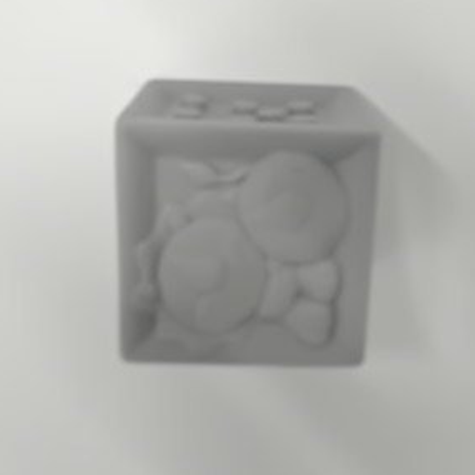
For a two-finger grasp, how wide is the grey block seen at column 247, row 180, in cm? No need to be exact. Approximately 5 centimeters.
